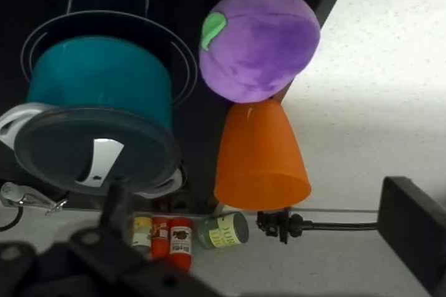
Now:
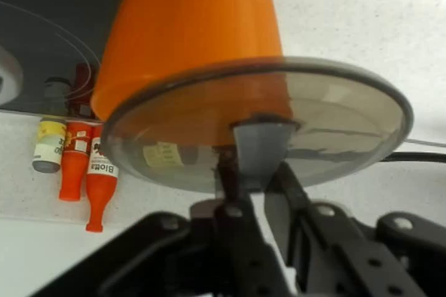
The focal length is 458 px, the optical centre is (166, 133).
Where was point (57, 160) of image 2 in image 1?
[148, 244]
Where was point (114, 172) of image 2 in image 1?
[189, 250]
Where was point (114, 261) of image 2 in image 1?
on the gripper
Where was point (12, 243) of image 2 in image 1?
out of view
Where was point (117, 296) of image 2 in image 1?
on the gripper
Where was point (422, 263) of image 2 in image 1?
on the gripper
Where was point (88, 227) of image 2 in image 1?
hidden
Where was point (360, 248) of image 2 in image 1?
on the gripper
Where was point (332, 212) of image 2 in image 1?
on the gripper
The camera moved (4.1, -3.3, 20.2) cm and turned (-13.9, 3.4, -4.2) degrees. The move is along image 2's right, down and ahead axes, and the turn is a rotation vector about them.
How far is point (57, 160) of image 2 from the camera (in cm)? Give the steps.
Same point in image 1: (148, 244)
Lens distortion: small
With the camera's turn undone = (148, 244) rotated by (13.9, -3.4, 4.2) degrees = (118, 129)
Shift in x = 118 − 57 = 61 px
Pixels from centre = 118 − 166 = -48 px
Depth = (focal length × move right − pixels from centre × move ahead) ÷ shift = (458 × 4.1 − (-48) × 20.2) ÷ 61 = (1877.8 − (-969.6)) ÷ 61 = 2847.4 ÷ 61 = 46.7 cm
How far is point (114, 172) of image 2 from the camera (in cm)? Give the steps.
Same point in image 1: (189, 250)
Lens distortion: small
With the camera's turn undone = (189, 250) rotated by (13.9, -3.4, 4.2) degrees = (157, 137)
Shift in x = 157 − 114 = 43 px
Pixels from centre = 157 − 166 = -9 px
Depth = (focal length × move right − pixels from centre × move ahead) ÷ shift = (458 × 4.1 − (-9) × 20.2) ÷ 43 = (1877.8 − (-181.8)) ÷ 43 = 2059.6 ÷ 43 = 47.9 cm
